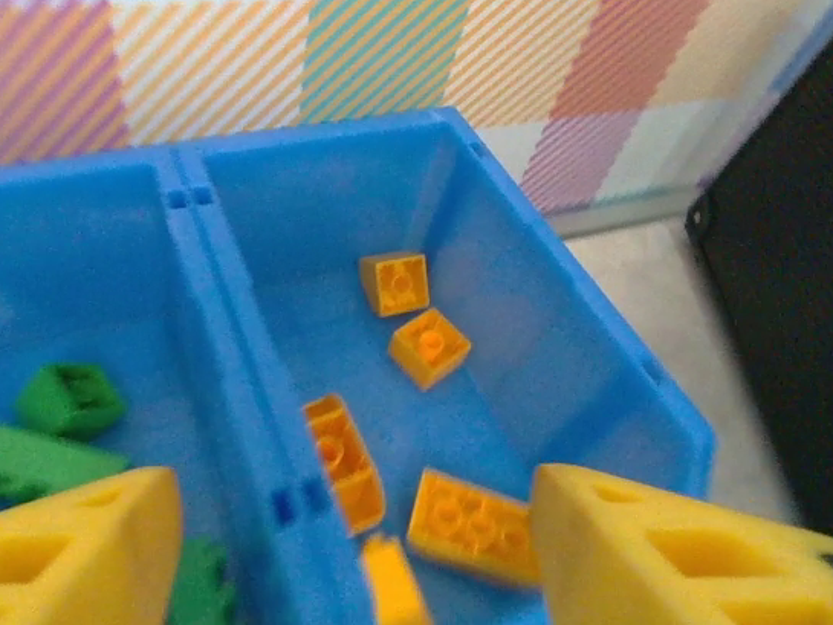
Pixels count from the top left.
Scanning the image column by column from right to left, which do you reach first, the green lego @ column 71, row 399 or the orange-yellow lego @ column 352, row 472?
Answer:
The orange-yellow lego.
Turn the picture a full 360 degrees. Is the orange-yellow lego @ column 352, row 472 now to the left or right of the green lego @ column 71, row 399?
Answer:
Right.
